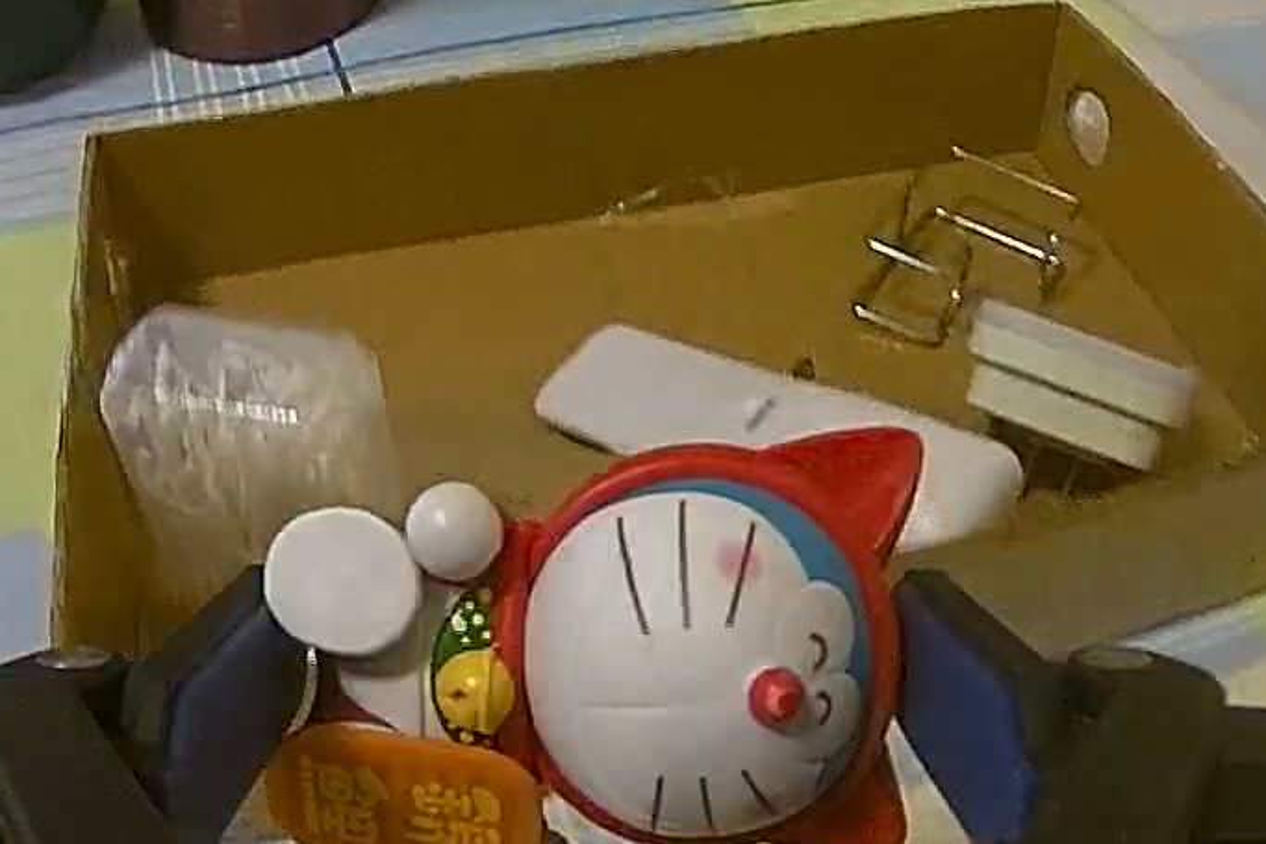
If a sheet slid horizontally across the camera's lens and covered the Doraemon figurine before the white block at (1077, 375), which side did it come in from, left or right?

left

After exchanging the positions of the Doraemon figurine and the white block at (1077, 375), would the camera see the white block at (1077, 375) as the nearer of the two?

yes

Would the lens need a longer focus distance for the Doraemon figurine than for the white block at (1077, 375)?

no

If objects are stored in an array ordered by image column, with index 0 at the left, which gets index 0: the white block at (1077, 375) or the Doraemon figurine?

the Doraemon figurine

